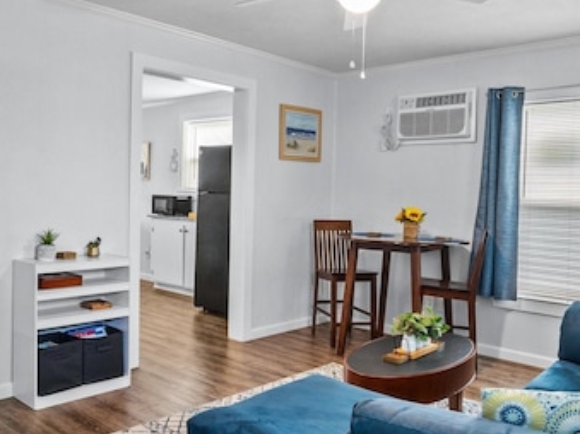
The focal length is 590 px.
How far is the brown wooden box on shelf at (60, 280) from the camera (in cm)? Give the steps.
Opposite edges: (37, 282), (82, 279)
Actual size: about 26.8 cm
Size in the image = sqrt((82 - 37)^2 + (282 - 279)^2) = 45 px
Depth = focal length * actual size / size in the image = 590 * 26.8 / 45 = 351.4 cm
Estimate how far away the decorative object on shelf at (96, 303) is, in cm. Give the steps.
Opposite edges: (80, 306), (111, 302)
Actual size: about 19.8 cm
Size in the image = sqrt((111 - 80)^2 + (306 - 302)^2) = 31 px
Depth = focal length * actual size / size in the image = 590 * 19.8 / 31 = 376.8 cm
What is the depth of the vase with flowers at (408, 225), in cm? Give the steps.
Opposite edges: (410, 206), (410, 241)
Actual size: about 27.0 cm
Size in the image = 241 - 206 = 35 px
Depth = focal length * actual size / size in the image = 590 * 27.0 / 35 = 455.1 cm
